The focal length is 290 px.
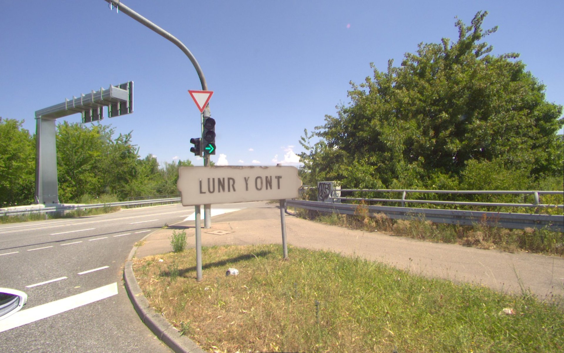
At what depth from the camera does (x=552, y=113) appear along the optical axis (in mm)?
10348

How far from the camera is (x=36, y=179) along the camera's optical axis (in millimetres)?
26360

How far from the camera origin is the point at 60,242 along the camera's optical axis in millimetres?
8118

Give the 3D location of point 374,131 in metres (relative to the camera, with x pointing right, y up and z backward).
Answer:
(3.27, 1.72, -10.18)

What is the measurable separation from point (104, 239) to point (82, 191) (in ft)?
87.0

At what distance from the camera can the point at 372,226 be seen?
782cm

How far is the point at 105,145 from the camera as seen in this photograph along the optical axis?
30420 mm

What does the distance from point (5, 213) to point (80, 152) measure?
39.1 feet

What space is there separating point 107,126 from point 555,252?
38703mm

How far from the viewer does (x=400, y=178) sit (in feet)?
28.5

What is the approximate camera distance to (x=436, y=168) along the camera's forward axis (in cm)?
962

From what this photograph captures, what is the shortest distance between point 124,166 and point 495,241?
115 feet

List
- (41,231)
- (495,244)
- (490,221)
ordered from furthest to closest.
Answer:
1. (41,231)
2. (490,221)
3. (495,244)

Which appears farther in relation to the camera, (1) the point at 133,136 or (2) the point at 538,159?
(1) the point at 133,136

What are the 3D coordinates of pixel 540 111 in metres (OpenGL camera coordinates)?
(9.73, 2.54, -10.88)

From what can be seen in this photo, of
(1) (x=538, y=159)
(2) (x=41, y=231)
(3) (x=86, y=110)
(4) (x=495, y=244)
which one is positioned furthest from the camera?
(3) (x=86, y=110)

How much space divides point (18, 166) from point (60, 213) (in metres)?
4.51

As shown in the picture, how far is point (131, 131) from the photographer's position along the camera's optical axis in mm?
33613

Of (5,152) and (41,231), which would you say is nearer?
(41,231)

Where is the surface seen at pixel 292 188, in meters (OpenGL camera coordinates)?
(0.18, -0.11, -5.05)

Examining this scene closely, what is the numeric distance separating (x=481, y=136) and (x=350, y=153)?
4254 millimetres

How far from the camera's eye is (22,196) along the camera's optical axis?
86.8 feet

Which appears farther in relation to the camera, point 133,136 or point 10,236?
point 133,136
